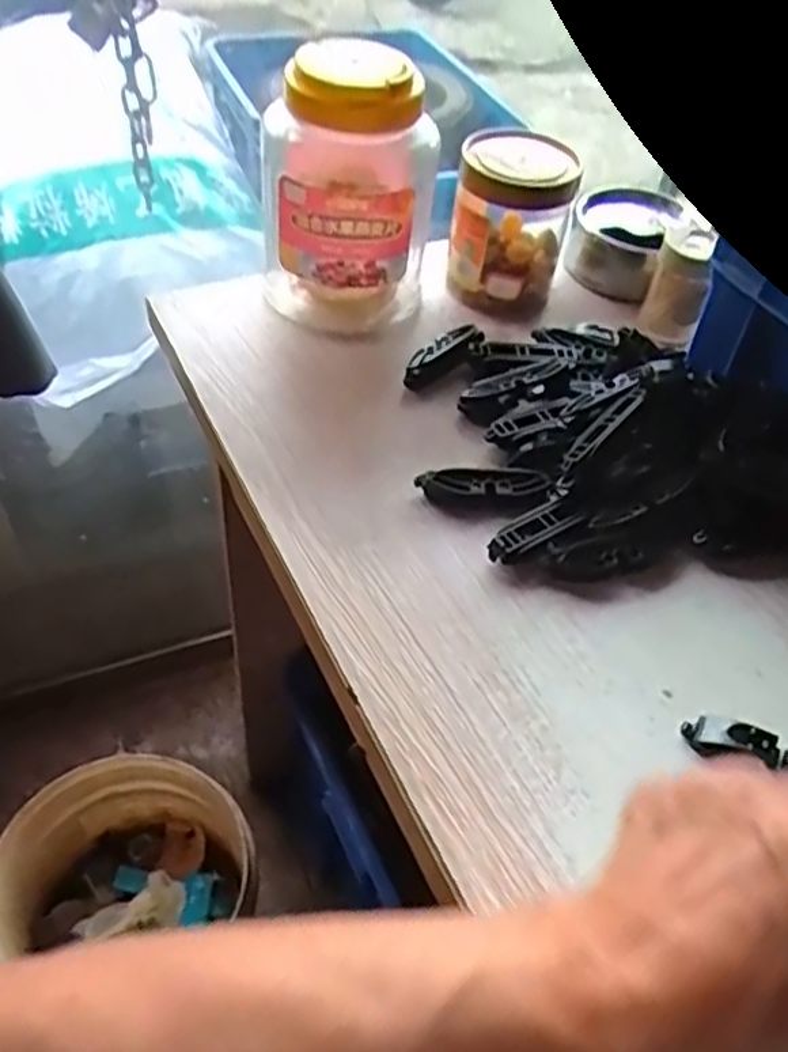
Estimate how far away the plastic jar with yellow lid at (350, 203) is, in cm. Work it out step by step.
Endpoints: (350, 37), (350, 335)
True size ~ 20.6 cm
Size in pixels = 335 - 37 = 298 px
Focal length ~ 820 px
Distance from the camera = focal length * true size / size in pixels = 820 * 20.6 / 298 = 56.7 cm
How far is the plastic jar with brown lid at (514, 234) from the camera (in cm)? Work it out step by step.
Endpoints: (526, 130), (500, 315)
True size ~ 14.0 cm
Size in pixels = sqrt((526 - 500)**2 + (315 - 130)**2) = 187 px
Distance from the camera = focal length * true size / size in pixels = 820 * 14.0 / 187 = 61.4 cm
